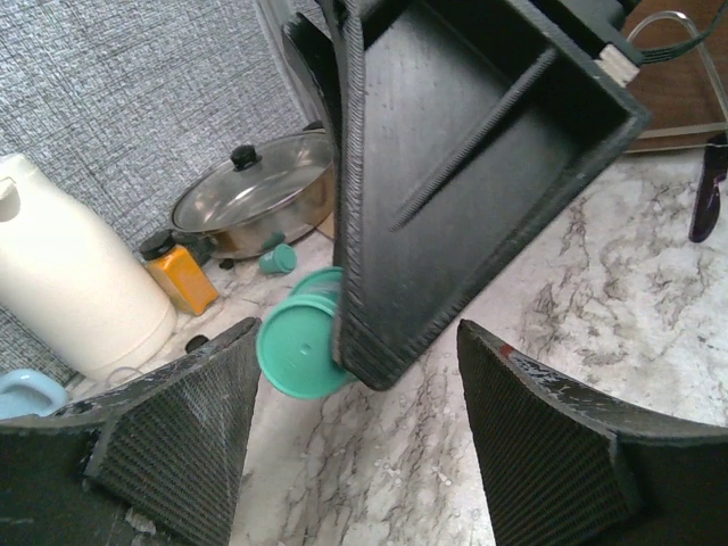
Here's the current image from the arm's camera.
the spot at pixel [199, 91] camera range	71.8 centimeters.
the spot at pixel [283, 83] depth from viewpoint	85.6 centimeters.
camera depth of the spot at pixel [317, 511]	31.7 centimeters.
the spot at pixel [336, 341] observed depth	10.2 centimeters.
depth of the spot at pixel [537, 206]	10.2 centimeters.
